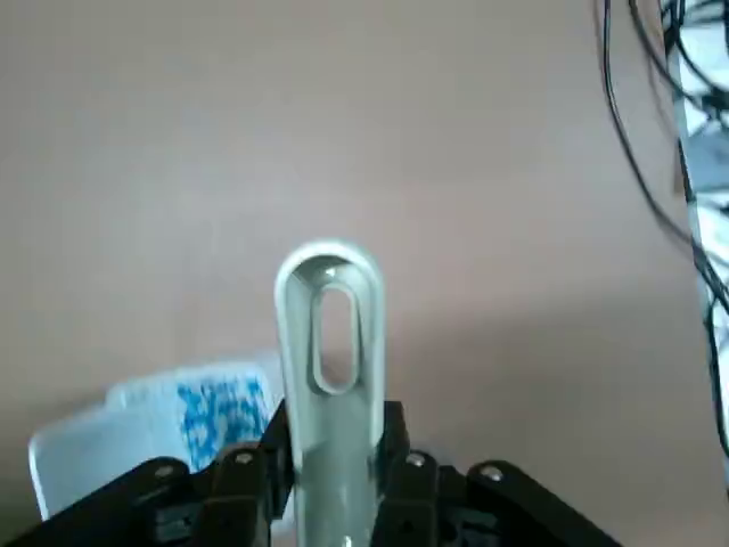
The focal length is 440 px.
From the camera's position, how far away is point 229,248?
1.620 ft

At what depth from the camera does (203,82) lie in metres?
0.487

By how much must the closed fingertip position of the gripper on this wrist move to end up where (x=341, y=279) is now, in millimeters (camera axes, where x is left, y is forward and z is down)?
(-1, -22, -51)

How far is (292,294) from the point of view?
12.3cm

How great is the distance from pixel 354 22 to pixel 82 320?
0.453 metres

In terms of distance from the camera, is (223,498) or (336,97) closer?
(223,498)

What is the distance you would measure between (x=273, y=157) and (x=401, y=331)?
239mm

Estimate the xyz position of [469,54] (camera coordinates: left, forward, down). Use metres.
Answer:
(-0.113, 0.482, -0.248)

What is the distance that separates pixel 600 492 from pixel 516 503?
0.511 metres

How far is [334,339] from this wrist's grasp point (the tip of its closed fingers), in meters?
0.341

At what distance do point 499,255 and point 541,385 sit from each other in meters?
0.154

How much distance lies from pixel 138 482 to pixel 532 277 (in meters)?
0.460

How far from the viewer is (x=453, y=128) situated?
1.592ft

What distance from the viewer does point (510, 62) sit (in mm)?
482

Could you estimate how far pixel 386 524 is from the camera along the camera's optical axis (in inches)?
3.11

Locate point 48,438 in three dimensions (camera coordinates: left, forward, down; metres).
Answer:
(0.213, 0.293, 0.106)

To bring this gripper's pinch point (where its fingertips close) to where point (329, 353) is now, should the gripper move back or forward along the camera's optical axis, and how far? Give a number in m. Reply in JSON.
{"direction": "forward", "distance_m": 0.340}

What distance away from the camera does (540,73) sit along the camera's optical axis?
48.2cm

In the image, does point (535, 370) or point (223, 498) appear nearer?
point (223, 498)

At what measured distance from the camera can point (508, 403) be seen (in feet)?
1.630

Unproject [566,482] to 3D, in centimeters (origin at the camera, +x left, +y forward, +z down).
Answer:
(-22.8, 49.9, 23.1)

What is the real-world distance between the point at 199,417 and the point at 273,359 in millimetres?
141

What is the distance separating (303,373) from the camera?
0.133m

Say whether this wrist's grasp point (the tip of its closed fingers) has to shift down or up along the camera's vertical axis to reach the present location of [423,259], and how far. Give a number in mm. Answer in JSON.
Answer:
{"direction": "up", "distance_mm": 73}

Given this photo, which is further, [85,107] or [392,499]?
[85,107]
